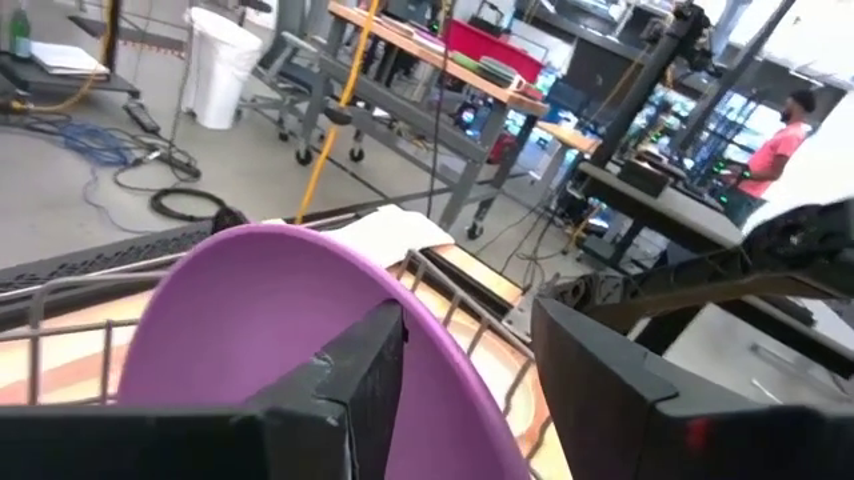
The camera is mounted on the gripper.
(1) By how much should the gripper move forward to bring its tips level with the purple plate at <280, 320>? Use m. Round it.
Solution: 0.05
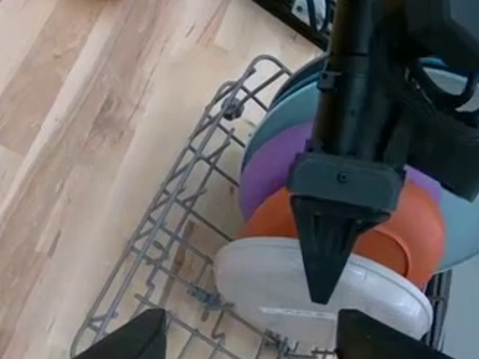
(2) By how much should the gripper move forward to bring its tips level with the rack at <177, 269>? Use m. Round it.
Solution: 0.36
